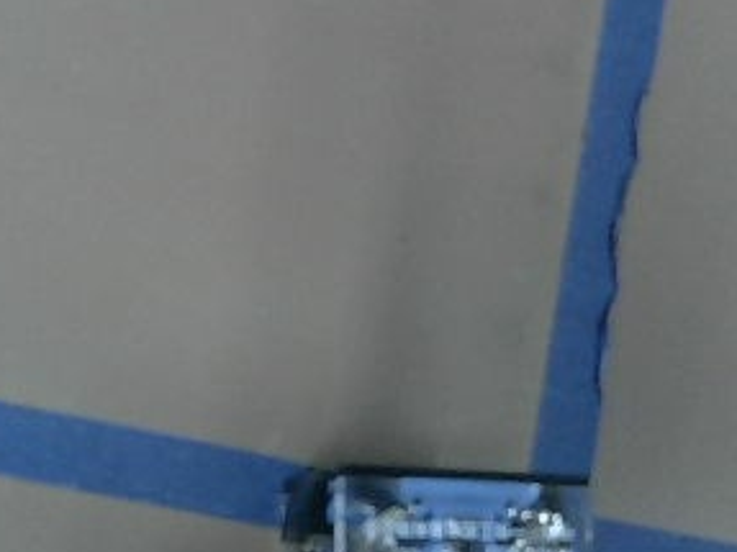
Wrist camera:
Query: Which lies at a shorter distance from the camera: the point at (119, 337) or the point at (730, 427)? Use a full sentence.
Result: Weighing the point at (119, 337) against the point at (730, 427) for camera distance, the nearer is the point at (119, 337).
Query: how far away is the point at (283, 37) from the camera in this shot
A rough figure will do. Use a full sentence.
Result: The camera sees the point at (283, 37) at a depth of 7 inches.
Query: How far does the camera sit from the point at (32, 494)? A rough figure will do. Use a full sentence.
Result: The point at (32, 494) sits 6 inches from the camera.
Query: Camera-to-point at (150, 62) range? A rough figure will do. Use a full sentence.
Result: Looking through the camera, the point at (150, 62) is about 7 inches away.
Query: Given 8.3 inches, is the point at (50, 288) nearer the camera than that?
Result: yes
